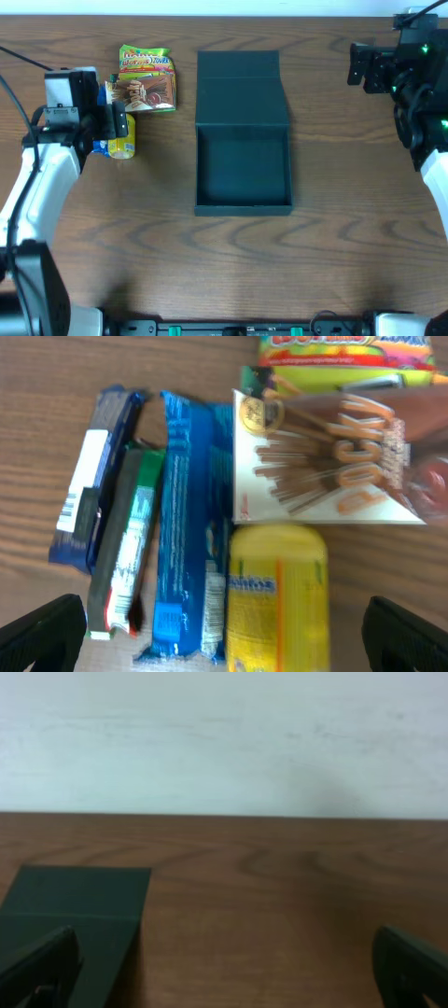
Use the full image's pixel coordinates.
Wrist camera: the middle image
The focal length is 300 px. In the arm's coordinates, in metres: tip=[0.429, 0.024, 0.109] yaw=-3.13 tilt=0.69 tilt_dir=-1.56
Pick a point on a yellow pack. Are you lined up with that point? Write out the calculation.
Yellow pack: at (280, 597)
Going straight down, the gripper lands at: (220, 596)
Gap right in the image ≈ 0.031 m
Gap up in the image ≈ 0.001 m
Image right, in the arm's axes = (cos(yaw), sin(yaw)) = (cos(-3.13), sin(-3.13)) = (-1.000, -0.012)
Image up, in the arm's axes = (-sin(yaw), cos(yaw)) = (0.012, -1.000)
Move = gap right · image right + gap up · image up = 0.031 · (-1.000, -0.012) + 0.001 · (0.012, -1.000) = (-0.031, -0.001) m
Target = tip + move = (0.429, 0.024) + (-0.031, -0.001) = (0.398, 0.023) m
Length of the move = √((-0.031)² + (-0.001)²) = 0.031 m
Lined up (within 0.02 m)? 0.031 ≥ 0.02, so no
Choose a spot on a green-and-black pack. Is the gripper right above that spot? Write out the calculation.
Green-and-black pack: at (127, 541)
Going straight down, the gripper lands at: (220, 596)
Gap right in the image ≈ -0.061 m
Gap up in the image ≈ 0.034 m
Image right, in the arm's axes = (cos(yaw), sin(yaw)) = (cos(-3.13), sin(-3.13)) = (-1.000, -0.012)
Image up, in the arm's axes = (-sin(yaw), cos(yaw)) = (0.012, -1.000)
Move = gap right · image right + gap up · image up = -0.061 · (-1.000, -0.012) + 0.034 · (0.012, -1.000) = (0.061, -0.033) m
Target = tip + move = (0.429, 0.024) + (0.061, -0.033) = (0.490, -0.009) m
Length of the move = √(0.061² + (-0.033)²) = 0.069 m
Lined up (within 0.02 m)? 0.069 ≥ 0.02, so no
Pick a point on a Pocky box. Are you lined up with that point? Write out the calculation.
Pocky box: at (359, 457)
Going straight down, the gripper lands at: (220, 596)
Gap right in the image ≈ 0.073 m
Gap up in the image ≈ 0.072 m
Image right, in the arm's axes = (cos(yaw), sin(yaw)) = (cos(-3.13), sin(-3.13)) = (-1.000, -0.012)
Image up, in the arm's axes = (-sin(yaw), cos(yaw)) = (0.012, -1.000)
Move = gap right · image right + gap up · image up = 0.073 · (-1.000, -0.012) + 0.072 · (0.012, -1.000) = (-0.072, -0.073) m
Target = tip + move = (0.429, 0.024) + (-0.072, -0.073) = (0.357, -0.049) m
Length of the move = √((-0.072)² + (-0.073)²) = 0.103 m
Lined up (within 0.02 m)? 0.103 ≥ 0.02, so no
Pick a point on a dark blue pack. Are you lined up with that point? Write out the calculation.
Dark blue pack: at (98, 476)
Going straight down, the gripper lands at: (220, 596)
Gap right in the image ≈ -0.082 m
Gap up in the image ≈ 0.076 m
Image right, in the arm's axes = (cos(yaw), sin(yaw)) = (cos(-3.13), sin(-3.13)) = (-1.000, -0.012)
Image up, in the arm's axes = (-sin(yaw), cos(yaw)) = (0.012, -1.000)
Move = gap right · image right + gap up · image up = -0.082 · (-1.000, -0.012) + 0.076 · (0.012, -1.000) = (0.083, -0.075) m
Target = tip + move = (0.429, 0.024) + (0.083, -0.075) = (0.512, -0.051) m
Length of the move = √(0.083² + (-0.075)²) = 0.112 m
Lined up (within 0.02 m)? 0.112 ≥ 0.02, so no
